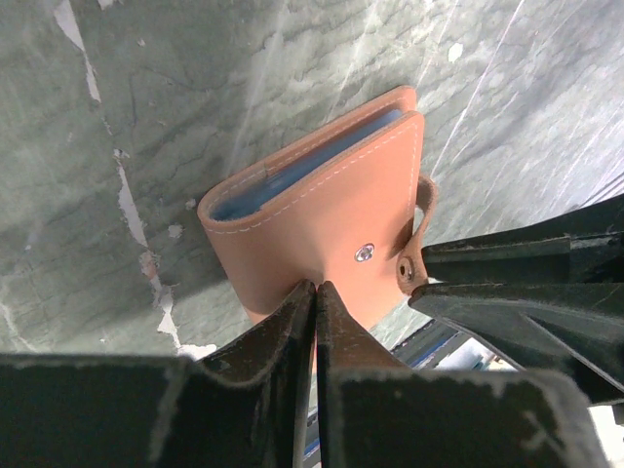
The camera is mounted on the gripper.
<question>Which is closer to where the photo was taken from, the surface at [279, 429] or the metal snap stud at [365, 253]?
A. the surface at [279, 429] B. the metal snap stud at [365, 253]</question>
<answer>A.</answer>
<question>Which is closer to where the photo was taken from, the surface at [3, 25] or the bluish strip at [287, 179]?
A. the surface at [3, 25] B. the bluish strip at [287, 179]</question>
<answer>A.</answer>
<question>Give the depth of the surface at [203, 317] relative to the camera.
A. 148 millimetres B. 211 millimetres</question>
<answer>A.</answer>
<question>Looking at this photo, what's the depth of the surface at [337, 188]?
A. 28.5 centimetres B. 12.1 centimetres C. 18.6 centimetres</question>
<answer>B.</answer>
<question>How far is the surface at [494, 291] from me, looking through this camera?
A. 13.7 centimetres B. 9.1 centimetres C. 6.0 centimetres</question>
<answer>A.</answer>
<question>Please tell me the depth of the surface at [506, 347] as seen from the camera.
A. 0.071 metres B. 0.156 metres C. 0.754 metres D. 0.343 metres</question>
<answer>B.</answer>
